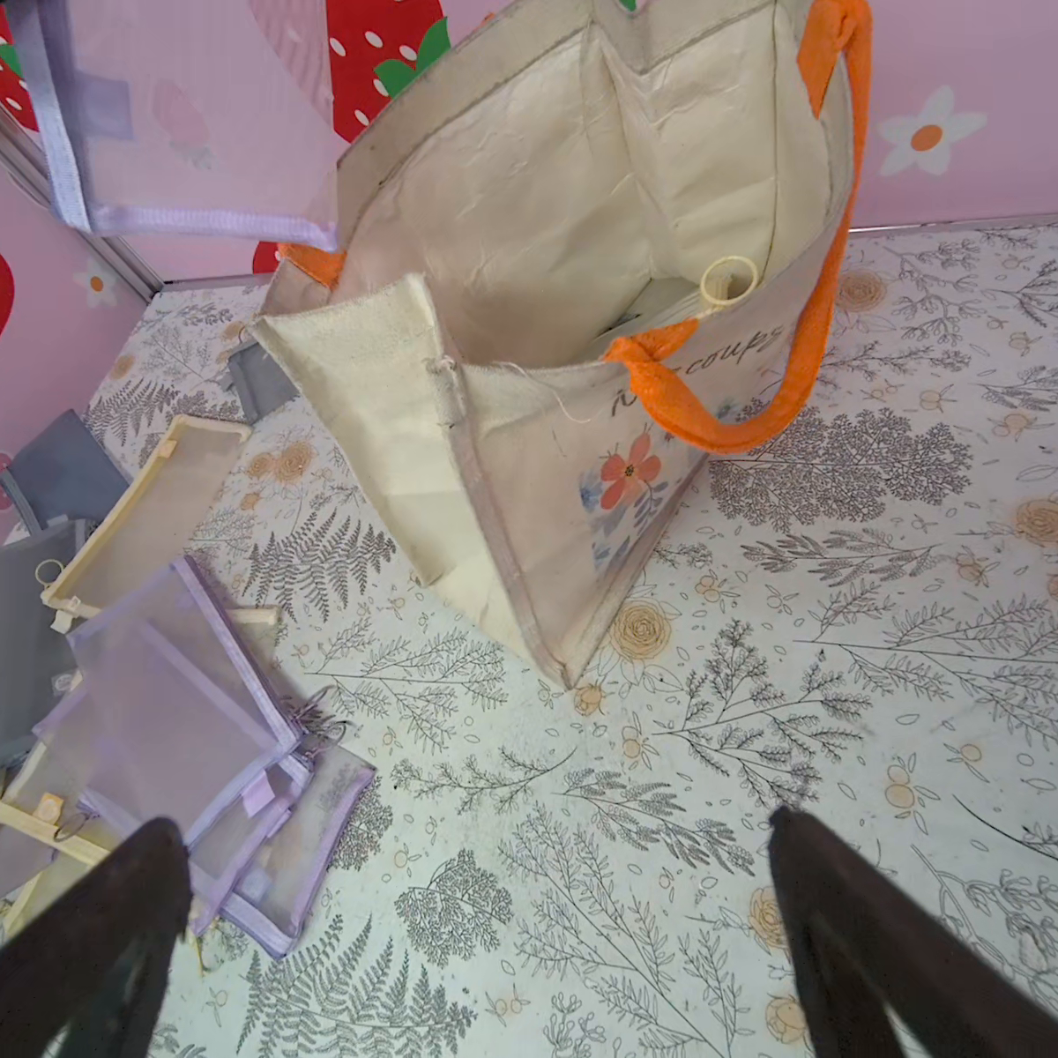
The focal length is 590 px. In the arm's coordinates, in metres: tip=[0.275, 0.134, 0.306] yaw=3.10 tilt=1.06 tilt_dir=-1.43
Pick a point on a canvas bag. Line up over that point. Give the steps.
Canvas bag: at (553, 182)
Where the gripper would land: (642, 908)
Offset right in the image ≈ 0.010 m, ignoring height (the point only appears left of the landing spot because of the viewpoint)
Offset up in the image ≈ 0.402 m
Image right, in the arm's axes = (cos(yaw), sin(yaw)) = (cos(3.10), sin(3.10)) = (-0.999, 0.042)
Image up, in the arm's axes = (-sin(yaw), cos(yaw)) = (-0.042, -0.999)
Move = offset right × image right + offset up × image up = 0.010 × (-0.999, 0.042) + 0.402 × (-0.042, -0.999) = (-0.027, -0.401) m
Goal = tip + move = (0.275, 0.134) + (-0.027, -0.401) = (0.248, -0.267) m
Distance to move = √((-0.027)² + (-0.401)²) = 0.402 m
Lined up to begin with (within 0.02 m)? 0.402 ≥ 0.02, so no
